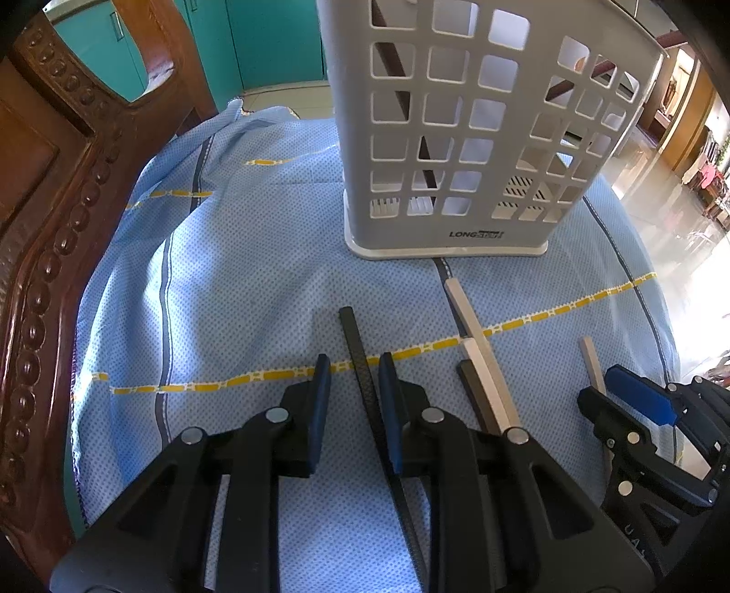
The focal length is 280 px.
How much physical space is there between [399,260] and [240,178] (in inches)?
4.93

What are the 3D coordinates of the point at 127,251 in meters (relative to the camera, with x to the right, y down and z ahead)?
(-0.162, -0.031, 0.150)

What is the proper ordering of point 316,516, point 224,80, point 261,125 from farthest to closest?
point 224,80 > point 261,125 > point 316,516

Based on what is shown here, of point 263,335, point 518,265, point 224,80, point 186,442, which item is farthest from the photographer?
point 224,80

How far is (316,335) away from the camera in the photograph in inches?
5.11

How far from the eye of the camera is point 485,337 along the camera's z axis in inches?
4.99

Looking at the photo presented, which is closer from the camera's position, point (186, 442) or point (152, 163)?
point (186, 442)

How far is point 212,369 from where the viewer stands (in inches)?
4.74

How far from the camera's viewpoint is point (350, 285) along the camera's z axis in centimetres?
14.3

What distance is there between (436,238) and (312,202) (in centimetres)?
7.9

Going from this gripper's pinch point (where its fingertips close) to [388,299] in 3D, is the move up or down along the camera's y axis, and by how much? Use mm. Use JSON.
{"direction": "up", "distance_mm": 32}

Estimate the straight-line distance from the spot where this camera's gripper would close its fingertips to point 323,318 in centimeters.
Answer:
2.8

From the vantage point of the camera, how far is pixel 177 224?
164 millimetres

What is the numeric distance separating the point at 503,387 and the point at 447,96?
0.404 ft

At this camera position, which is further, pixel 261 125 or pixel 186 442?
pixel 261 125

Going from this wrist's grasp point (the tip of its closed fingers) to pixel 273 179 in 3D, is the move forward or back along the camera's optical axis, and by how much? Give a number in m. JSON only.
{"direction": "forward", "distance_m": 0.044}

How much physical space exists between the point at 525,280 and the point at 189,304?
0.19m

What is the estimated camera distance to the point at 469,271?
0.15 metres

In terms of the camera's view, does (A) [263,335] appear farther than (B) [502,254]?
No

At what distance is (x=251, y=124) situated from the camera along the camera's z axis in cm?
20.6

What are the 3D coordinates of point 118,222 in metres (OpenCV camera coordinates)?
(-0.116, -0.036, 0.098)

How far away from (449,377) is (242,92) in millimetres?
1553

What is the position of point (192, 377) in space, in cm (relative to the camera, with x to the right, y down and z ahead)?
(-8.0, 4.1, 11.8)

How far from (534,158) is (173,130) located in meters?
0.21

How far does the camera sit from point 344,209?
6.50 inches

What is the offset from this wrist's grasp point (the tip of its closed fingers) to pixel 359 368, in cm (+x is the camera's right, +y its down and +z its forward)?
(0.3, -0.2, -0.8)

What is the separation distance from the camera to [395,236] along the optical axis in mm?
141
